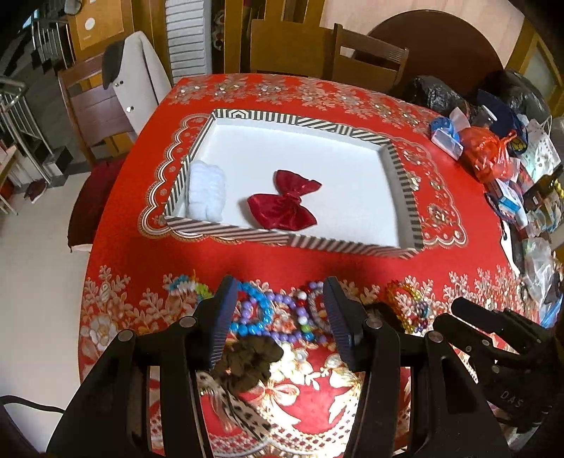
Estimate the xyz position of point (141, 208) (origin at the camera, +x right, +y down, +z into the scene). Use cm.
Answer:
(-19.5, -3.2, 26.2)

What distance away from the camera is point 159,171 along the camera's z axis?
0.970 feet

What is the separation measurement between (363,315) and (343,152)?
32.8cm

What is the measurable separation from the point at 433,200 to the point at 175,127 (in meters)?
0.52

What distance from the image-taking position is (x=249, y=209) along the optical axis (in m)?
0.28

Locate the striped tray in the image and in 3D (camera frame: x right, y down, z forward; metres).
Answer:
[338, 243], at (0.066, 0.015, 0.234)

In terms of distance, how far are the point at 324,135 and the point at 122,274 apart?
0.38 m

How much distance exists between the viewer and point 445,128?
413 millimetres

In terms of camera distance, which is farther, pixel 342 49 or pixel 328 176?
pixel 342 49

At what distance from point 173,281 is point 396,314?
0.873 ft

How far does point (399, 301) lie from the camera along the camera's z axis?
9.51 inches

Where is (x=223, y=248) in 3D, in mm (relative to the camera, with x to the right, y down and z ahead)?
(-66, 22, 250)

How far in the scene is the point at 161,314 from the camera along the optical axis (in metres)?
0.20

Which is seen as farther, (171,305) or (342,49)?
(342,49)

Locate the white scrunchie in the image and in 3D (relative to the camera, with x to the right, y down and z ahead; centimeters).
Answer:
(206, 192), at (-8.5, -4.4, 24.1)

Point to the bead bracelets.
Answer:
(257, 317)

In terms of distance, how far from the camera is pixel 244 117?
0.34 metres

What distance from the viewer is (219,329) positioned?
80mm

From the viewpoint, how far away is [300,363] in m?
0.20

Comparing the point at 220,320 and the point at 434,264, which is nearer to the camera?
the point at 220,320

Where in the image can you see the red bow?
(282, 206)
